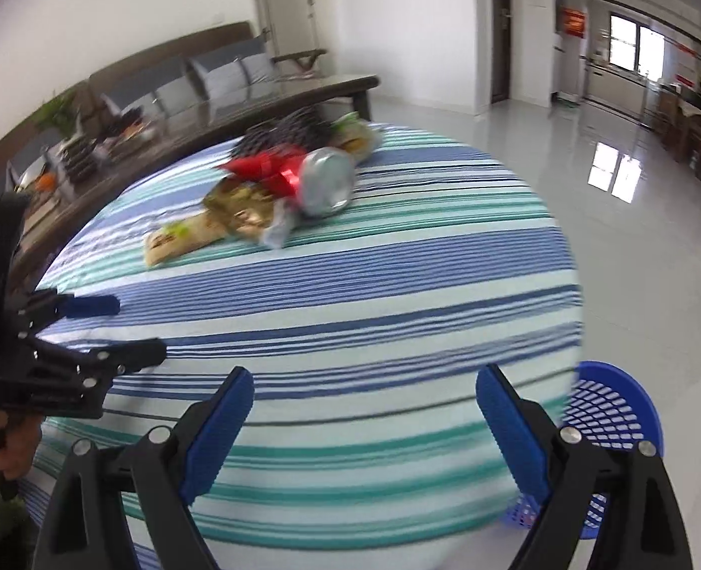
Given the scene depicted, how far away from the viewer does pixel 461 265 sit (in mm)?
203

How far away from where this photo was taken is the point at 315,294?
0.656 feet

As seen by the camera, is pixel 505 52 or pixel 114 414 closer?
pixel 114 414

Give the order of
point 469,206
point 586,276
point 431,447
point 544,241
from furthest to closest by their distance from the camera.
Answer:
point 586,276 > point 469,206 > point 544,241 > point 431,447

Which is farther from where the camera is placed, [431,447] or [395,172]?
[395,172]

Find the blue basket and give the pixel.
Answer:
(608,410)

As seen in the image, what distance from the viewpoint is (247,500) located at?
0.109 meters

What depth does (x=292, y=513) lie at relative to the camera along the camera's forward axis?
10.4 centimetres

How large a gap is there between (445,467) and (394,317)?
9.0cm

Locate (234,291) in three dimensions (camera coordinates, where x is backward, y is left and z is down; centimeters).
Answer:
(-21.0, 8.3, 0.4)

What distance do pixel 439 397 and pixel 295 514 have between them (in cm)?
8.7

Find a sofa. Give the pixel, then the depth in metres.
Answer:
(172, 75), 1.436 metres

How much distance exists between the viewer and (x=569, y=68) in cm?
250.3

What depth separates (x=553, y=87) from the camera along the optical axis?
242.4 centimetres

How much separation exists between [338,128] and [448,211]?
0.139m

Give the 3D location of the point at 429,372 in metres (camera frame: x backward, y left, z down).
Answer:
(-0.149, -0.040, 0.044)

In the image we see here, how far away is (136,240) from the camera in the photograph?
11.77 inches

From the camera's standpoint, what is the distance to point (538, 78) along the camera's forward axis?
2.345m

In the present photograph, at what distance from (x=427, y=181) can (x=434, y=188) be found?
1.6 centimetres
